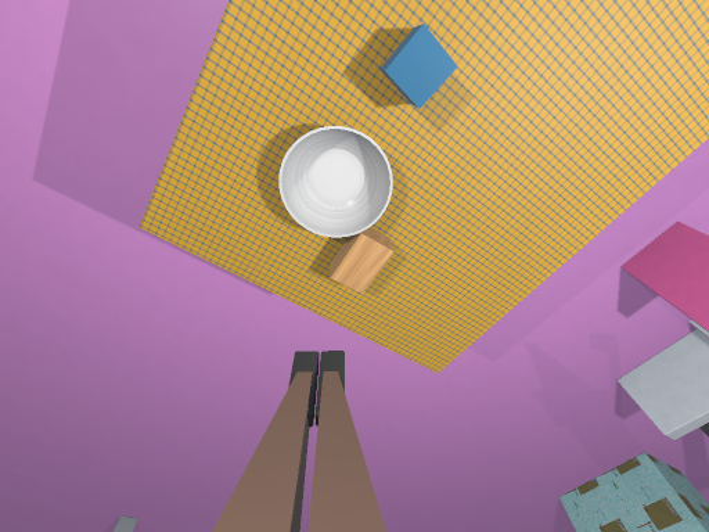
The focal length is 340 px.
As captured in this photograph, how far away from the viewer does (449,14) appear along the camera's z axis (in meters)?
0.339

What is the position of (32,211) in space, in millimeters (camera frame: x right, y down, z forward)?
(-1154, -196, 1203)

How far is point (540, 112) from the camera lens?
0.391m

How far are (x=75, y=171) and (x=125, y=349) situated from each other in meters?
0.843

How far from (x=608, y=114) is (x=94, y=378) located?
2.158 metres

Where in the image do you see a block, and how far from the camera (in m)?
(360,259), 0.439 m

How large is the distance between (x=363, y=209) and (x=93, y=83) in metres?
1.090

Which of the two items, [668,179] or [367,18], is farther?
[668,179]

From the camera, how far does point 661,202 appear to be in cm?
128.5

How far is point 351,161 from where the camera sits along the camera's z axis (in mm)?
408

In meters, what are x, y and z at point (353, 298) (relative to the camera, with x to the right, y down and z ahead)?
(-0.001, 0.051, 0.522)

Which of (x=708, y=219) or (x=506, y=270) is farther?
(x=708, y=219)

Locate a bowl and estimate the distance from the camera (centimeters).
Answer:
[335,182], 42.0 centimeters

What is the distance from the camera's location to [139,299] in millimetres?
1424

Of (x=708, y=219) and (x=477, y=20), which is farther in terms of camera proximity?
(x=708, y=219)

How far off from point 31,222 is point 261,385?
3.817ft

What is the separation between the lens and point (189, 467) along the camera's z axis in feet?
6.919

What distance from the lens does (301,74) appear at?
0.361 m

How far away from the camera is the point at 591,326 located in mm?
1610
